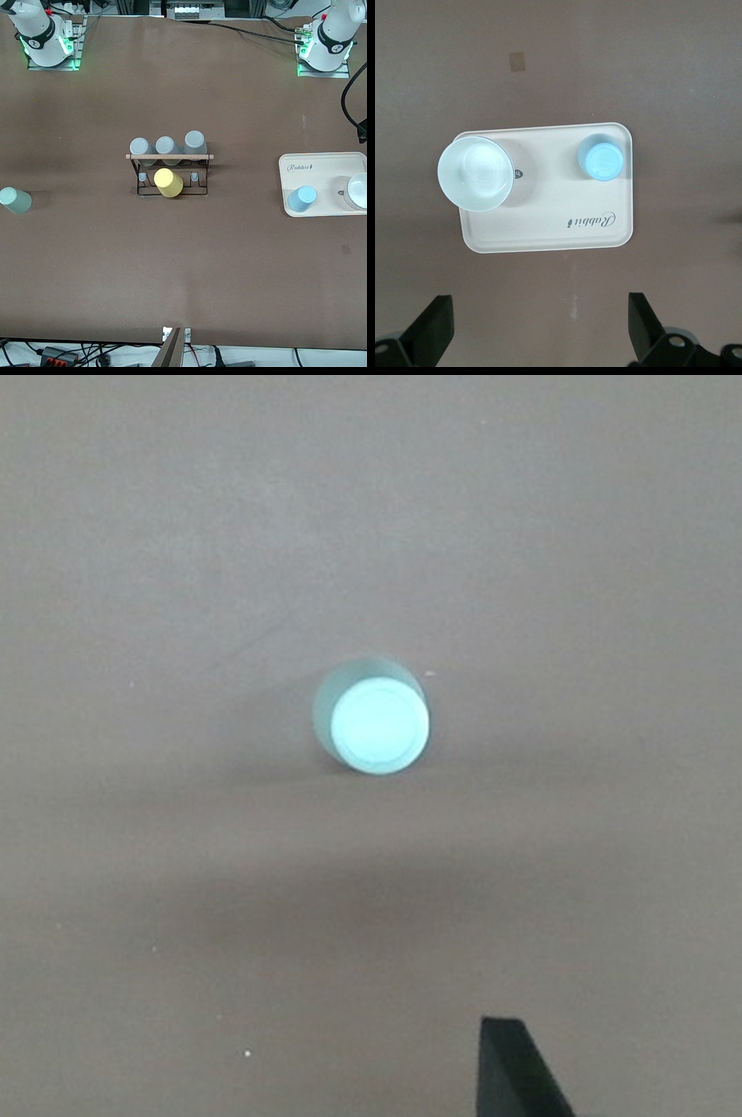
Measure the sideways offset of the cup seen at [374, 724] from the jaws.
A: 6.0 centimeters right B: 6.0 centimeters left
A

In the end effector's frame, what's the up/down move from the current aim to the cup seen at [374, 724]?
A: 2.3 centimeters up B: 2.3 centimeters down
A

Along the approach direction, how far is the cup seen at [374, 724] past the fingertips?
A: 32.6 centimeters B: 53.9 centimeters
A

